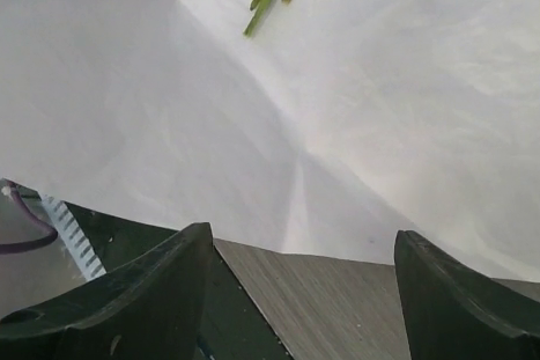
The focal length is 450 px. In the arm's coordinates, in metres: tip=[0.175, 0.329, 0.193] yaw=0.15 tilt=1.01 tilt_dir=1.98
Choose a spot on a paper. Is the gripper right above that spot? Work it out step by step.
Paper: at (463, 81)
Spot straight below the gripper: (400, 232)
Error right in the picture ≈ 0.045 m
Error up in the picture ≈ 0.100 m
Picture right, in the arm's axes = (cos(yaw), sin(yaw)) = (cos(0.15), sin(0.15)) = (0.989, 0.149)
Picture up, in the arm's axes = (-sin(yaw), cos(yaw)) = (-0.149, 0.989)
Move = error right × picture right + error up × picture up = 0.045 × (0.989, 0.149) + 0.100 × (-0.149, 0.989) = (0.030, 0.106) m
New position = tip + move = (0.175, 0.329) + (0.030, 0.106) = (0.205, 0.435) m
Distance to move = √(0.030² + 0.106²) = 0.110 m
Lined up (within 0.02 m)? 0.110 ≥ 0.02, so no
